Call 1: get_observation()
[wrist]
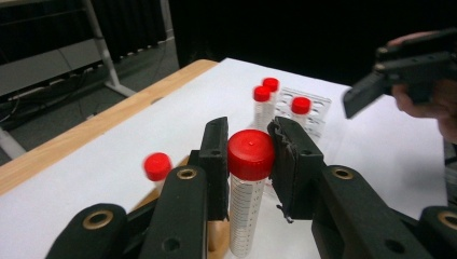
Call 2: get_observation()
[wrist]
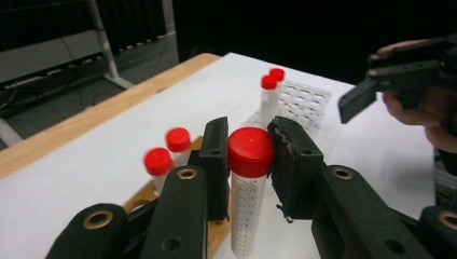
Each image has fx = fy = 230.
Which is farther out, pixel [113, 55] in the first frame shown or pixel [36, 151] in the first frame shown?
Pixel [113, 55] in the first frame shown
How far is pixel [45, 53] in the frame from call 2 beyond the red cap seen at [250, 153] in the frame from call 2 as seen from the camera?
Around 1326 millimeters
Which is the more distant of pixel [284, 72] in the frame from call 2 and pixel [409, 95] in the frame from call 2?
Pixel [284, 72] in the frame from call 2
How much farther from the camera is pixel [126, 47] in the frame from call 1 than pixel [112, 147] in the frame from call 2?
1862 millimeters
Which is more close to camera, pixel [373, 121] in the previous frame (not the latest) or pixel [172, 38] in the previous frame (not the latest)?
Pixel [373, 121] in the previous frame (not the latest)
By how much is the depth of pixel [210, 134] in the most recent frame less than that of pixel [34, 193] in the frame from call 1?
228 millimeters
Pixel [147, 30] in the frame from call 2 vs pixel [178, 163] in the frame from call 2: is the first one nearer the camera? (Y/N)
N
